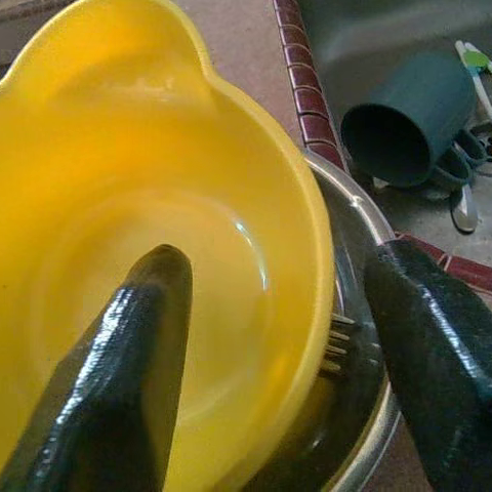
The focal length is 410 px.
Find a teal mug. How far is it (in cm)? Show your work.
Pixel: (423, 151)
Edges: (400, 66), (420, 184)
Size in the image = sqrt((420 - 400)^2 + (184 - 66)^2) = 120 px
True size ≈ 9.4 cm
Distance from the camera = focal length * true size / size in the image = 410 * 9.4 / 120 = 32.1 cm
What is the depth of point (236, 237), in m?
0.132
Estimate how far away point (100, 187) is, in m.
0.146
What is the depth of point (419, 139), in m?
0.342
